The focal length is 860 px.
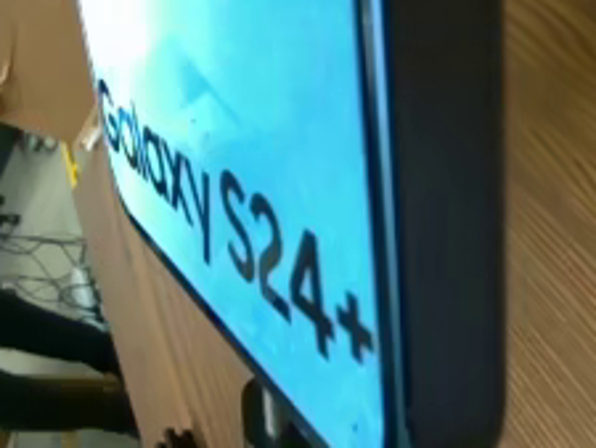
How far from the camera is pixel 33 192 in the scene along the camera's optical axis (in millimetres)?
3172

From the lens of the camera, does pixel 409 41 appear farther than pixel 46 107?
No

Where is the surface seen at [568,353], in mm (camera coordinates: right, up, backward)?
(114, -55, -359)

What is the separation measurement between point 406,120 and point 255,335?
0.032 metres

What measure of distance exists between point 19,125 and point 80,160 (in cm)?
8.6

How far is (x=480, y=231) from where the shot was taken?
0.159 feet

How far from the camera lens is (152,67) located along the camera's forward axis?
0.284 feet

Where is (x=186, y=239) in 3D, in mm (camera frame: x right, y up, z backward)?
(-11, -2, -88)

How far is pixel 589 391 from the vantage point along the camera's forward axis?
347 millimetres

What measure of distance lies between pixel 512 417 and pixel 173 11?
0.333m

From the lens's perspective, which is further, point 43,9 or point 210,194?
point 43,9

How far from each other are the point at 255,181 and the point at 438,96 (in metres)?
0.021

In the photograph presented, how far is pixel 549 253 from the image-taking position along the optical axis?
1.249 ft

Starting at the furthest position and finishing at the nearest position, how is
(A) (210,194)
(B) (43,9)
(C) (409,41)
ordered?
1. (B) (43,9)
2. (A) (210,194)
3. (C) (409,41)

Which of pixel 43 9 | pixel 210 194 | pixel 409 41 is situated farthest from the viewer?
pixel 43 9

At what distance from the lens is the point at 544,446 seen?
1.170ft

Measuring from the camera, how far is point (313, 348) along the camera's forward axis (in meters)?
0.061

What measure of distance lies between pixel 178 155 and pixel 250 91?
0.076ft

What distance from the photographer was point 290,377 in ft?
0.219

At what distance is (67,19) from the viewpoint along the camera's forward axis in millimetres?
809

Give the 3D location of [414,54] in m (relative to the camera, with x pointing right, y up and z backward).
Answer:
(0.006, 0.009, -0.045)

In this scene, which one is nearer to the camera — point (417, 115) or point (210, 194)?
point (417, 115)
